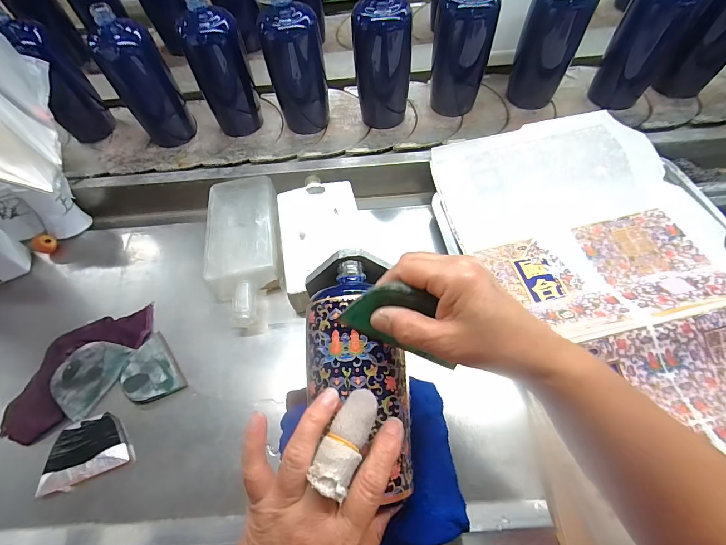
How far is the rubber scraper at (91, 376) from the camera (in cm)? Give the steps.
Edges: (126, 346), (67, 418)
True size: about 10.5 cm
Size in the image = sqrt((126 - 67)^2 + (418 - 346)^2) = 93 px
Focal length: about 350 px
Distance from the camera = focal length * true size / size in the image = 350 * 10.5 / 93 = 39.5 cm
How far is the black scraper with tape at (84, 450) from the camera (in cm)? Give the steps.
Edges: (35, 493), (132, 446)
True size: about 11.2 cm
Size in the image = sqrt((132 - 35)^2 + (493 - 446)^2) = 108 px
Distance from the camera = focal length * true size / size in the image = 350 * 11.2 / 108 = 36.3 cm
